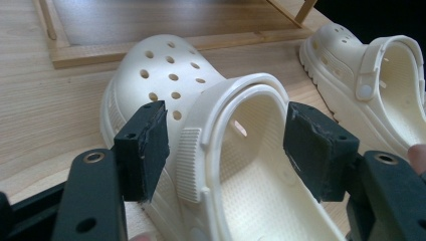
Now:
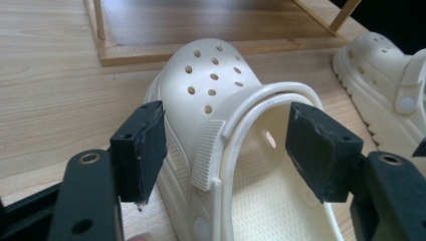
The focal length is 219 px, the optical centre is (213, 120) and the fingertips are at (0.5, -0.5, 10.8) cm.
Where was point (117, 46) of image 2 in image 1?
[71, 46]
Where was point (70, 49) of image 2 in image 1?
[16, 51]
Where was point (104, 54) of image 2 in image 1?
[57, 55]
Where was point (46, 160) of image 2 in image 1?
out of view
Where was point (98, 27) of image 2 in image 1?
[48, 26]
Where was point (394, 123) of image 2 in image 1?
[355, 109]
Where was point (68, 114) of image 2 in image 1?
[15, 124]
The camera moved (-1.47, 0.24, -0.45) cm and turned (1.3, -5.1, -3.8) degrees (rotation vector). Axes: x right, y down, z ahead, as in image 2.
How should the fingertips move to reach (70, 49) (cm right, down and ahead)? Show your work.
Same point in image 1: (16, 51)
Lens distortion: small
Without the rotation = (16, 51) rotated by (-1.3, 5.1, 3.8) degrees = (54, 50)
Shift in x = 54 - 70 = -16 px
Pixels from centre = 54 - 213 = -159 px
Depth = (focal length * move right - pixels from centre * move ahead) / shift = (219 * (-1.47) - (-159) * (-0.45)) / (-16) = (-321.93 - 71.55) / (-16) = -393.48 / (-16) = 24.6 cm
Right of the camera: about -16.2 cm
Down from the camera: about -8.1 cm
From the fingertips = (right, down, depth) - fingertips = (-16.2, -8.1, 24.6) - (0.5, -0.5, 10.8) = (-16.7, -7.6, 13.8) cm
If I closed now, would that point be between the fingertips? no
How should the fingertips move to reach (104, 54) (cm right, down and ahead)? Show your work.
Same point in image 1: (57, 55)
Lens distortion: small, but the parallax is too slight for a reliable depth
Estimated depth: about 23.6 cm
Right of the camera = (x - centre x) * depth / focal length = (104 - 213) * 23.6 / 219 = -11.7 cm
Down from the camera = (y - centre y) * depth / focal length = (54 - 120) * 23.6 / 219 = -7.1 cm
From the fingertips = (right, down, depth) - fingertips = (-11.7, -7.1, 23.6) - (0.5, -0.5, 10.8) = (-12.2, -6.6, 12.8) cm
If I closed now, would that point be between the fingertips? no
